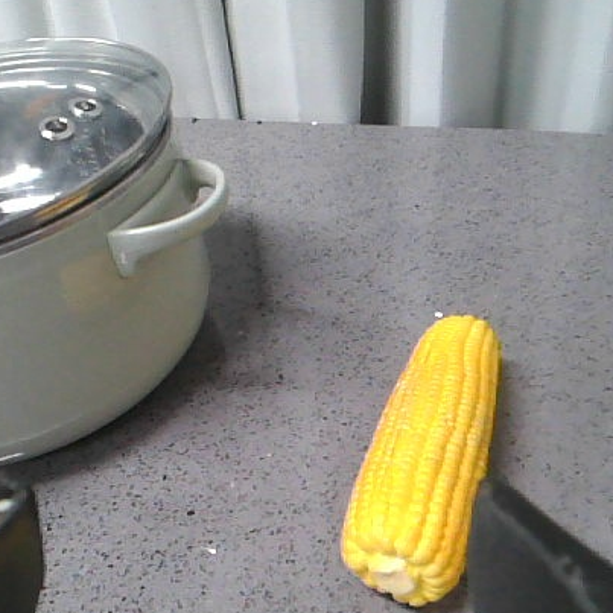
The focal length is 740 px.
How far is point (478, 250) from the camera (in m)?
0.493
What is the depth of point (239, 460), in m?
0.379
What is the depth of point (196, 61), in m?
0.673
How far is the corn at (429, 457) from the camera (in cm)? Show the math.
Actual size ≈ 4.9 cm
Opposite edges: (372, 445), (485, 470)
Apparent size = sqrt((485 - 372)^2 + (470 - 445)^2) = 116 px
Distance from the camera = focal length * actual size / apparent size = 740 * 4.9 / 116 = 31.3 cm
